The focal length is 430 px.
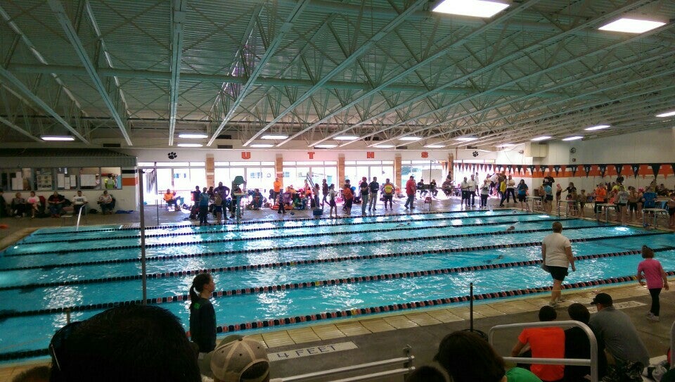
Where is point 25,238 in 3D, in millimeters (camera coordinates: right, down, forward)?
(-8904, 1365, 12203)

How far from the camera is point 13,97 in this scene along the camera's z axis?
1409 centimetres

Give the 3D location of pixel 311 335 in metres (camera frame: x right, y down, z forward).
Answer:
(-0.30, 1.65, 4.90)

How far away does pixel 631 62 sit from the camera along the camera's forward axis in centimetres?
940

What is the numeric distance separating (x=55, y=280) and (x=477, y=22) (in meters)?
8.80

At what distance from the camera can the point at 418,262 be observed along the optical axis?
29.2 ft

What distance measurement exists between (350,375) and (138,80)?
10.6 m

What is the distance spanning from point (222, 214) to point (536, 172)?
59.3 ft

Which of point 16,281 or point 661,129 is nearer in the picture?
point 16,281

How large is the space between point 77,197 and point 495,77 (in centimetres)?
1593

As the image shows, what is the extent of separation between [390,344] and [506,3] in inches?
160

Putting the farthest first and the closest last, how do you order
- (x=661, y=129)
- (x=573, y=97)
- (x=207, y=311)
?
(x=661, y=129) > (x=573, y=97) > (x=207, y=311)

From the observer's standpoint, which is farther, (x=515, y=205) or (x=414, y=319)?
(x=515, y=205)

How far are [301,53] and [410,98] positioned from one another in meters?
4.66

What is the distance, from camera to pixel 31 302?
668cm

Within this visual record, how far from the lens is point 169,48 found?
805cm

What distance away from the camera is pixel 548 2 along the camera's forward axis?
23.2 feet

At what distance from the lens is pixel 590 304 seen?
5980 mm

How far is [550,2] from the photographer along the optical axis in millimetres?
7094

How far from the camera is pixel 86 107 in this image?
15.6 meters

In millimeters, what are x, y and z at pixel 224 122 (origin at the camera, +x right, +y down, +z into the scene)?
(-3750, -2290, 14203)

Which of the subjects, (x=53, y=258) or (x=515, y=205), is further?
(x=515, y=205)

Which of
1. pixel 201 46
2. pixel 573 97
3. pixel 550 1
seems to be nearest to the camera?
pixel 550 1
